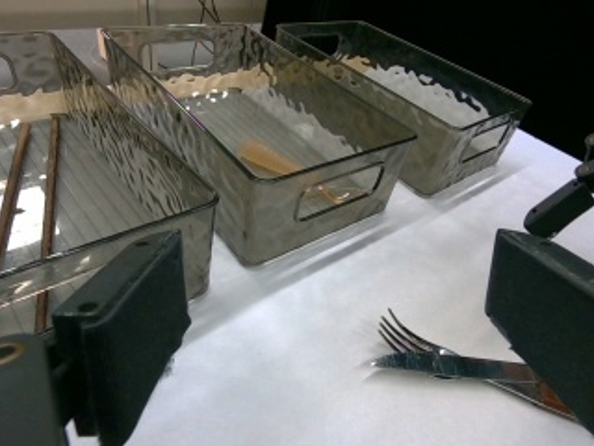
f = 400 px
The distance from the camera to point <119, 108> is 10.8 in.
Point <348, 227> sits 13.1 in from the camera.
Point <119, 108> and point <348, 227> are 7.5 in apart.
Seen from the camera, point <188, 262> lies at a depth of 9.0 in.
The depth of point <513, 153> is 19.4 in.
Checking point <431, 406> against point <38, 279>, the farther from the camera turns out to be point <431, 406>.
